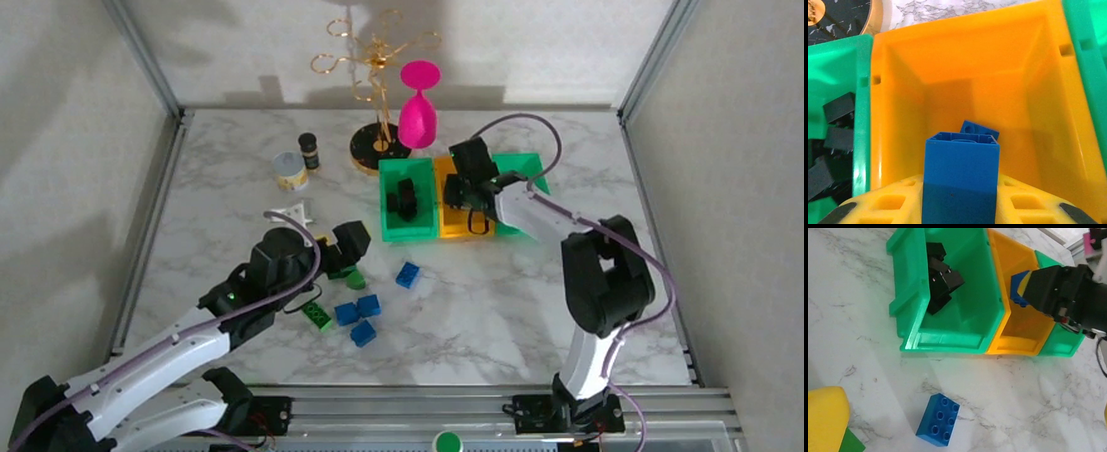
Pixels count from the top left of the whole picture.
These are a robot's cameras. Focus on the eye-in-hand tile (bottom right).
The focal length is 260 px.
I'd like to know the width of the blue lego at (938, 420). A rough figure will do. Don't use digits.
Four centimetres
